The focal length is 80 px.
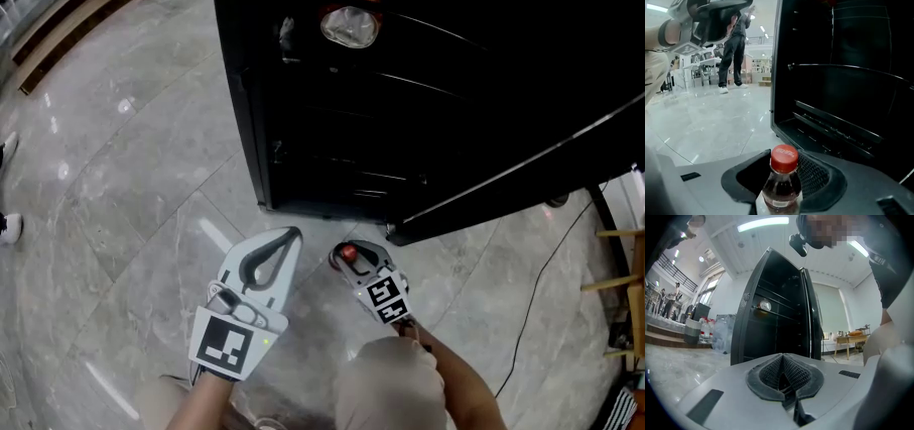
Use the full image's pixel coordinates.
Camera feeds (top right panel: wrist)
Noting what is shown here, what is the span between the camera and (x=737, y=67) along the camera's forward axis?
50.60 inches

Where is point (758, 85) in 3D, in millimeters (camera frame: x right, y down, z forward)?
(-472, -476, 1796)

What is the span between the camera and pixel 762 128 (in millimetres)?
353

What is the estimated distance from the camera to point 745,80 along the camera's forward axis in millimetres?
2090

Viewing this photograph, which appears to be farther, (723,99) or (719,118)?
(723,99)

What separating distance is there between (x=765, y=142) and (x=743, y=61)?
215.3cm

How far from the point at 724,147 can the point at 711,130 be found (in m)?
0.141

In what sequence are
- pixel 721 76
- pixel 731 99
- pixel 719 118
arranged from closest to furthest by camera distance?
pixel 719 118 < pixel 731 99 < pixel 721 76

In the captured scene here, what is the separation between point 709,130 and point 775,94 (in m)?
0.332

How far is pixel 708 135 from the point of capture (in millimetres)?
277

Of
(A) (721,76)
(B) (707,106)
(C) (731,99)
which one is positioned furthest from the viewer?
(A) (721,76)

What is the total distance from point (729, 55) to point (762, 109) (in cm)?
105.1

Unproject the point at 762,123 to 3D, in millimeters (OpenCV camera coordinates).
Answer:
(-78, 76, 391)

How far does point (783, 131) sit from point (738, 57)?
1.487 m

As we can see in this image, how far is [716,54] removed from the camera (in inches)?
90.08

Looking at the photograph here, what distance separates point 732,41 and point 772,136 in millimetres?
1403

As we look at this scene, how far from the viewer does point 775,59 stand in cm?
22.8

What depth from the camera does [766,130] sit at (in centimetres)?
34.4

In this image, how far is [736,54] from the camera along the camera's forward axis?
3.784 feet

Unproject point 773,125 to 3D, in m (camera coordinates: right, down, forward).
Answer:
(-0.023, 0.062, 0.289)

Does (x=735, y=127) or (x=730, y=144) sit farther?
(x=735, y=127)

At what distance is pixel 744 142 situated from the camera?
272mm
